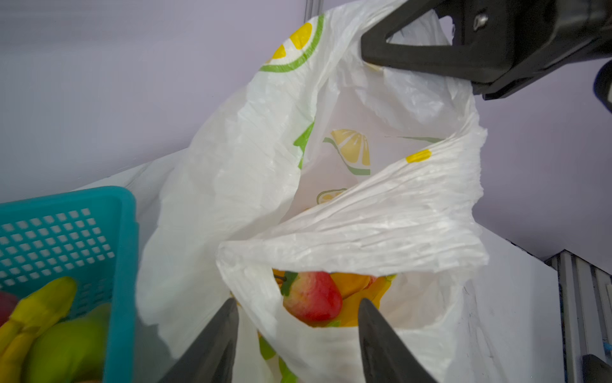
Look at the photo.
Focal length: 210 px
Q1. depth from camera for the surface at (109, 131)
1. 164.4 cm
2. 79.7 cm
3. 38.7 cm
A1. 3. 38.7 cm

Q2. How far away does the surface at (469, 228) sit from the point where this was shot?
1. 24.5 cm
2. 11.6 cm
3. 109.9 cm
4. 51.9 cm
A2. 2. 11.6 cm

Q3. Say how much deeper the surface at (389, 23) sits than the surface at (412, 267).
1. 5.4 cm
2. 2.7 cm
A3. 2. 2.7 cm

Q4. which of the surface at (376, 83) and the surface at (134, 213) does the camera see from farther away
1. the surface at (376, 83)
2. the surface at (134, 213)
A4. 2. the surface at (134, 213)

Q5. What's the camera depth reading for the surface at (477, 292)?
1. 35.2 cm
2. 17.2 cm
A5. 1. 35.2 cm

Q6. Give an estimate of the distance between the surface at (134, 213) and the surface at (469, 228).
1. 19.0 cm
2. 30.6 cm
3. 49.3 cm
A6. 2. 30.6 cm

